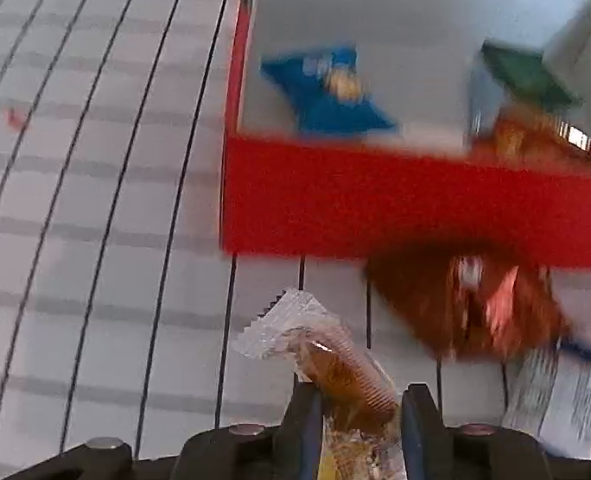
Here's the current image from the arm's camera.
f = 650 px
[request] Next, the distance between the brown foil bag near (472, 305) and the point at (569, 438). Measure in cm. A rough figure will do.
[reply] Somewhere around 9 cm.
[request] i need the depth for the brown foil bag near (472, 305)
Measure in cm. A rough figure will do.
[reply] The brown foil bag near (472, 305) sits about 32 cm away.
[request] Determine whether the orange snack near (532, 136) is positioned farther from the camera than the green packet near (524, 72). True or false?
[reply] False
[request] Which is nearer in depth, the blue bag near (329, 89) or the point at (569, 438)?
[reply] The point at (569, 438) is nearer.
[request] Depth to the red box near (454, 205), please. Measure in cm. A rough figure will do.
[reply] Depth: 32 cm.
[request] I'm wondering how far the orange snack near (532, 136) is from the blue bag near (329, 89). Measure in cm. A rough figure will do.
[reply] About 13 cm, straight-line.
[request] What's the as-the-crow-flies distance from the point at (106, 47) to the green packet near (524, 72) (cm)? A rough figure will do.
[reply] Straight line: 32 cm.
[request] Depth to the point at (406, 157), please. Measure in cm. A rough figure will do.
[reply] Maybe 29 cm.
